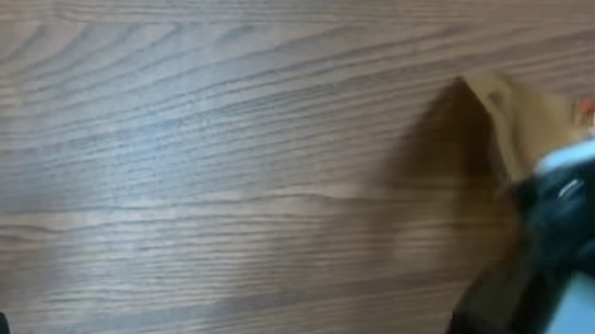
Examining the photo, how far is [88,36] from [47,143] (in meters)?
0.077

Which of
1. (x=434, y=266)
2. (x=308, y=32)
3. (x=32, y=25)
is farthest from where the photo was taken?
(x=434, y=266)

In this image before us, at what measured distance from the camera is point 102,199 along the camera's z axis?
0.384 m

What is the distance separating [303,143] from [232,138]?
55mm

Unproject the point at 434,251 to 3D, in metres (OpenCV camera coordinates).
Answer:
(0.104, 0.064, 0.492)

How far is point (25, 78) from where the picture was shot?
365 mm

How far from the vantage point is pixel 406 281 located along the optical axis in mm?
481

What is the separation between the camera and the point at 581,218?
31.8 centimetres

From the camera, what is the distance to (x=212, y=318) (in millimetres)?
414

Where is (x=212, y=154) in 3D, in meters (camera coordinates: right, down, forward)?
(-0.060, -0.009, 0.418)

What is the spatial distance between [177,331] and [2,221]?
0.441 ft

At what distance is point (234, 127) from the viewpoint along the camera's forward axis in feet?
1.394

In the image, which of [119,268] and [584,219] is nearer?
[584,219]

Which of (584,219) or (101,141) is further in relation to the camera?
(101,141)

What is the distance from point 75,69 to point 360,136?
0.216m

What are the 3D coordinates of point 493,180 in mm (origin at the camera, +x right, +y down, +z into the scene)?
(158, 10, 520)

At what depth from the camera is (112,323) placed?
38.5 centimetres

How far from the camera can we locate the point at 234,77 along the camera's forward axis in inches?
16.79

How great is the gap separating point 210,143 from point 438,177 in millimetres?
190

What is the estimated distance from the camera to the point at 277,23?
0.442 m

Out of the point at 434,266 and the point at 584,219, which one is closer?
the point at 584,219

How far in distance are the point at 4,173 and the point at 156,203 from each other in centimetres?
9.9

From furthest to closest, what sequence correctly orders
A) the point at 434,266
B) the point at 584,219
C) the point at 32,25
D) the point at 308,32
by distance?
the point at 434,266, the point at 308,32, the point at 32,25, the point at 584,219
